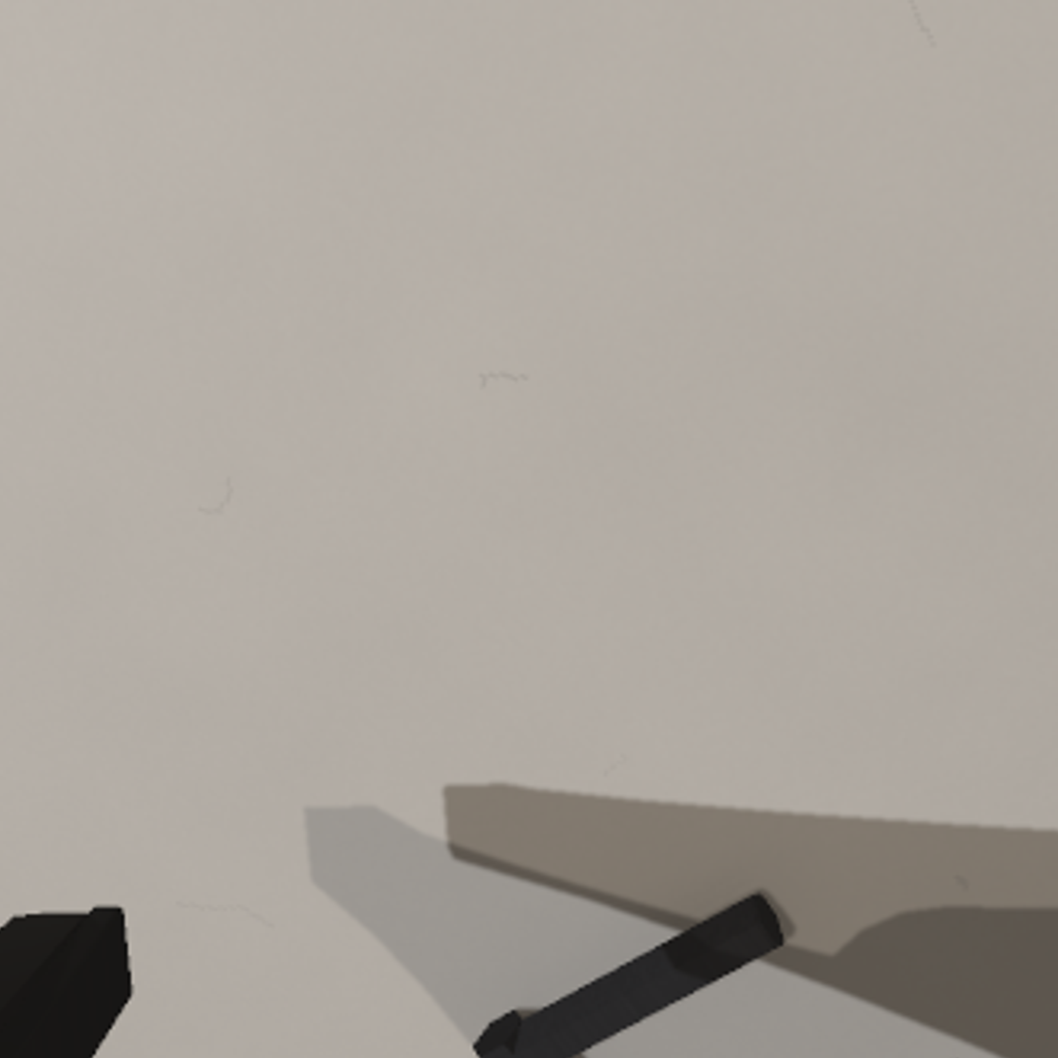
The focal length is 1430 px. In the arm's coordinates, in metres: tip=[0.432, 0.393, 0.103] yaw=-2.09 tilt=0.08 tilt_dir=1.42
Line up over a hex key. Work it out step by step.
Hex key: at (612, 1011)
Going straight down, the gripper lands at: (720, 773)
Error right in the image ≈ -0.010 m
Error up in the image ≈ -0.024 m
Image right, in the arm's axes = (cos(yaw), sin(yaw)) = (cos(-2.09), sin(-2.09)) = (-0.496, -0.868)
Image up, in the arm's axes = (-sin(yaw), cos(yaw)) = (0.868, -0.496)
Move = error right × image right + error up × image up = -0.010 × (-0.496, -0.868) + (-0.024) × (0.868, -0.496) = (-0.016, 0.021) m
Target = tip + move = (0.432, 0.393) + (-0.016, 0.021) = (0.416, 0.414) m
Distance to move = √((-0.016)² + 0.021²) = 0.026 m
Lined up before moving (within 0.02 m)? 0.026 ≥ 0.02, so no
